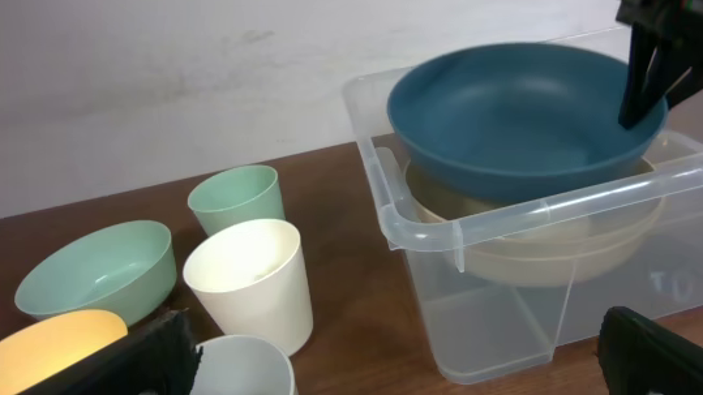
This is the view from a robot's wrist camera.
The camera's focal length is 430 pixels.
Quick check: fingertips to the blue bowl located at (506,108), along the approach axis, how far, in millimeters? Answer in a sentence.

Measured along the approach axis, the fingertips are short of the blue bowl located at (506,108) by 296 mm.

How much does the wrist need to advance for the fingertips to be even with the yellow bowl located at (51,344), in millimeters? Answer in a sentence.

Counting only the direction the gripper points, the yellow bowl located at (51,344) is ahead of the jaw tips by 148 mm.

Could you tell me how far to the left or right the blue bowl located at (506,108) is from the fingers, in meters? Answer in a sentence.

The lateral move that lines the hand up with the blue bowl located at (506,108) is 0.09 m right.

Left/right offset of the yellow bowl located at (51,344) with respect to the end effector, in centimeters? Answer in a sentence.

The left/right gap between the gripper fingers and the yellow bowl located at (51,344) measures 25 cm left.

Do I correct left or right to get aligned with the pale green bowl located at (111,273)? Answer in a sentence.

Aligning the TCP with the pale green bowl located at (111,273) requires a shift to the left.

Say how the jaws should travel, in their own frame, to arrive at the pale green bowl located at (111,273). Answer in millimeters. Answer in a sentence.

The gripper should go 287 mm left, 191 mm down and 262 mm forward.

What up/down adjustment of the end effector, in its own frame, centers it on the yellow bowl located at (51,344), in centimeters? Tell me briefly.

Move the gripper 17 cm down.

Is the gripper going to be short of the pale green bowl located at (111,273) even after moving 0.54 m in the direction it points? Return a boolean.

False

